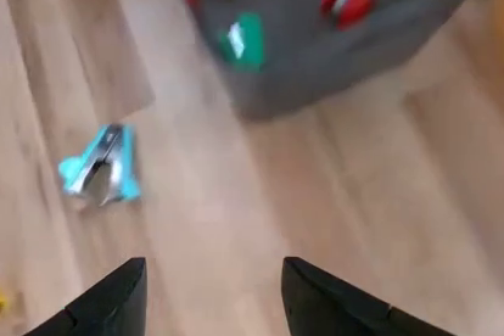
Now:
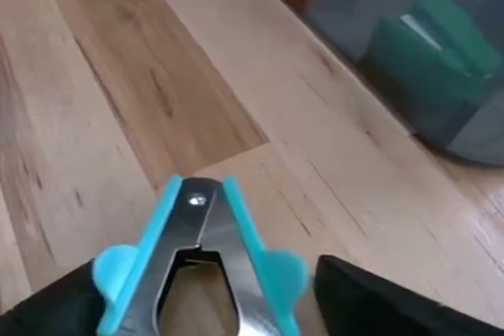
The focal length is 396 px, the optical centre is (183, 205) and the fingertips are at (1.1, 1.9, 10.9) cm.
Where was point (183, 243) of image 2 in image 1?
[98, 157]
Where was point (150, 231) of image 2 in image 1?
[87, 151]
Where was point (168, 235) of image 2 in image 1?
[93, 153]
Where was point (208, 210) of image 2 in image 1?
[112, 142]
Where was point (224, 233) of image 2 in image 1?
[117, 153]
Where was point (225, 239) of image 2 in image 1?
[113, 156]
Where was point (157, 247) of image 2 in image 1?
[88, 159]
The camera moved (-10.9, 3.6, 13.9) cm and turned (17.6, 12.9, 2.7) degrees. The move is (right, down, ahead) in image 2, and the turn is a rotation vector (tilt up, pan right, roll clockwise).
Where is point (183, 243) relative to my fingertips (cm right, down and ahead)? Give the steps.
In image 1: (98, 157)
Lens distortion: small
With the camera's turn undone = (98, 157) rotated by (-17.6, -12.9, -2.7) degrees = (-4, 288)
Disparity in x = -4 - 183 = -187 px
Pixels from centre = -4 - 183 = -187 px
Depth = (focal length × move right - pixels from centre × move ahead) / disparity = (396 × (-10.9) - (-187) × 13.9) / (-187) = (-4316.4 - (-2599.3)) / (-187) = -1717.1 / (-187) = 9.2 cm
Right of the camera = (x - centre x) × depth / focal length = (183 - 183) × 9.2 / 396 = 0.0 cm
Down from the camera = (y - centre y) × depth / focal length = (243 - 205) × 9.2 / 396 = 0.9 cm
Offset = (right, down, depth) - fingertips = (0.0, 0.9, 9.2) - (1.1, 1.9, 10.9) = (-1.1, -1.0, -1.7) cm
Between the fingers? maybe
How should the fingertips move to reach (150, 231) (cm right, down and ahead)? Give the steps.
In image 1: (87, 151)
Lens distortion: small
With the camera's turn undone = (87, 151) rotated by (-17.6, -12.9, -2.7) degrees = (-16, 282)
Disparity in x = -16 - 150 = -166 px
Pixels from centre = -16 - 183 = -199 px
Depth = (focal length × move right - pixels from centre × move ahead) / disparity = (396 × (-10.9) - (-199) × 13.9) / (-166) = (-4316.4 - (-2766.1)) / (-166) = -1550.3 / (-166) = 9.3 cm
Right of the camera = (x - centre x) × depth / focal length = (150 - 183) × 9.3 / 396 = -0.8 cm
Down from the camera = (y - centre y) × depth / focal length = (231 - 205) × 9.3 / 396 = 0.6 cm
Offset = (right, down, depth) - fingertips = (-0.8, 0.6, 9.3) - (1.1, 1.9, 10.9) = (-1.9, -1.3, -1.6) cm
Between the fingers? maybe
